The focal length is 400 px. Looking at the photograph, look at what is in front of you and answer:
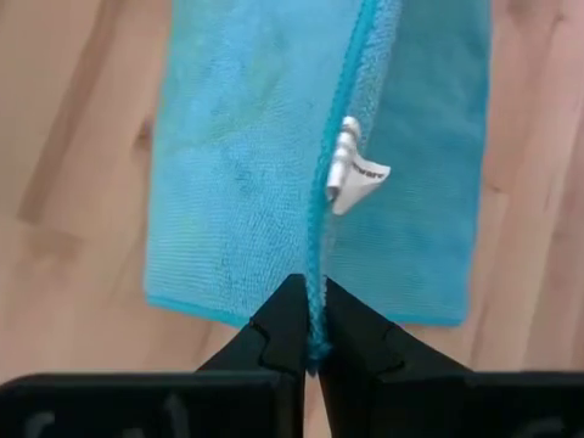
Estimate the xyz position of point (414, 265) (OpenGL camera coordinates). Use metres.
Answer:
(0.082, -0.032, -0.269)

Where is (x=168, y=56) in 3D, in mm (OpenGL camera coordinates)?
(-74, 97, -232)

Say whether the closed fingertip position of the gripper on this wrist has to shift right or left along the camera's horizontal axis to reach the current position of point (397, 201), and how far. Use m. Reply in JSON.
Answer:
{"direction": "right", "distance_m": 0.065}

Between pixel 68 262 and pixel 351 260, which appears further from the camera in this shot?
pixel 351 260

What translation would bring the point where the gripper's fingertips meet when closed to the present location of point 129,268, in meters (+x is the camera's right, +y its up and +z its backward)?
(-0.098, -0.008, -0.113)

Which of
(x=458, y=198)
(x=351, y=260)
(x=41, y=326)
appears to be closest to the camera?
(x=41, y=326)

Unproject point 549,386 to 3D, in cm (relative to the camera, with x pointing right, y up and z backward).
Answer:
(2.3, -1.5, -3.6)

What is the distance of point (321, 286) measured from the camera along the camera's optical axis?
0.097m

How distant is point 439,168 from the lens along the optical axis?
0.911 feet

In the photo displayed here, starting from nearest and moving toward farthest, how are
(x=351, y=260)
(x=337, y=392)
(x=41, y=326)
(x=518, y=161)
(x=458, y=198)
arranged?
(x=337, y=392) → (x=41, y=326) → (x=351, y=260) → (x=458, y=198) → (x=518, y=161)

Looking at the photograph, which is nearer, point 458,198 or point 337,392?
point 337,392

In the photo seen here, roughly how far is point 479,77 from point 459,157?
63 millimetres

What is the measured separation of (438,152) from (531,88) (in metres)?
0.107

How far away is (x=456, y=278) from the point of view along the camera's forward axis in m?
0.281

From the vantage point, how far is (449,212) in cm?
27.9

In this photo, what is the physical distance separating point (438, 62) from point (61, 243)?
270mm

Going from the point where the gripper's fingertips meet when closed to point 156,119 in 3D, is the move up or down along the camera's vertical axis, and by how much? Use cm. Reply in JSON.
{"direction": "up", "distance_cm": 7.8}

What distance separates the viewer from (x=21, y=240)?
20.7 centimetres

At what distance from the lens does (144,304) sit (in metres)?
0.224

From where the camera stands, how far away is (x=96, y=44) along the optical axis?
0.223 m

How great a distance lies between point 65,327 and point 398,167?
0.740ft

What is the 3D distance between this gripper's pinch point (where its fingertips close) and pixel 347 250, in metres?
0.147

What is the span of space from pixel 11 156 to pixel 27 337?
100 mm

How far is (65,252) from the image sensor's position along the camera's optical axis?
213mm

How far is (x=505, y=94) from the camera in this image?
30.6 cm

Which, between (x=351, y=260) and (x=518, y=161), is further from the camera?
(x=518, y=161)
